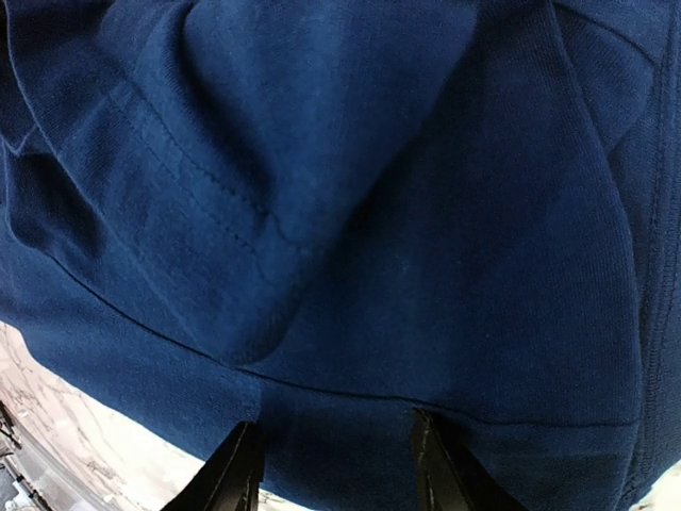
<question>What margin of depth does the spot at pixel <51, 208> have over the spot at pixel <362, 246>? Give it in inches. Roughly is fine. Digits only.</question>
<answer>1</answer>
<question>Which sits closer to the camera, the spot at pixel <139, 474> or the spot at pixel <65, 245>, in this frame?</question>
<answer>spot at pixel <65, 245></answer>
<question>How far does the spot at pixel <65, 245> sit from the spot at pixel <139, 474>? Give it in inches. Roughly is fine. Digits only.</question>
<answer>7</answer>
